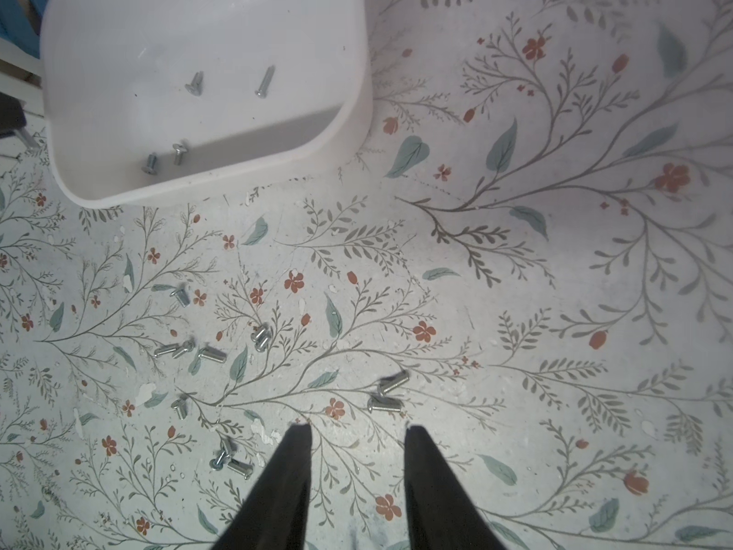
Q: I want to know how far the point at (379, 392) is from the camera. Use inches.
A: The distance between the lens and the point at (379, 392) is 8.7in.
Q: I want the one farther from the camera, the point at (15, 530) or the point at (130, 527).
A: Of the point at (15, 530) and the point at (130, 527), the one farther from the camera is the point at (15, 530).
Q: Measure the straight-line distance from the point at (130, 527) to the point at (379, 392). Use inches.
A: The distance separating the point at (130, 527) and the point at (379, 392) is roughly 11.7in.
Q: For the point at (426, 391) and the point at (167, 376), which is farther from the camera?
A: For the point at (426, 391) versus the point at (167, 376), the deeper object is the point at (167, 376).
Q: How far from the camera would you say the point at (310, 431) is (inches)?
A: As far as I can tell, the point at (310, 431) is 9.6in from the camera.
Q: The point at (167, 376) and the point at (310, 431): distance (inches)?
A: The estimated distance from the point at (310, 431) to the point at (167, 376) is 5.8in.
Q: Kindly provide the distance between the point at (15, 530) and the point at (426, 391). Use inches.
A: In the real scene, the point at (15, 530) and the point at (426, 391) are separated by 19.7in, point to point.
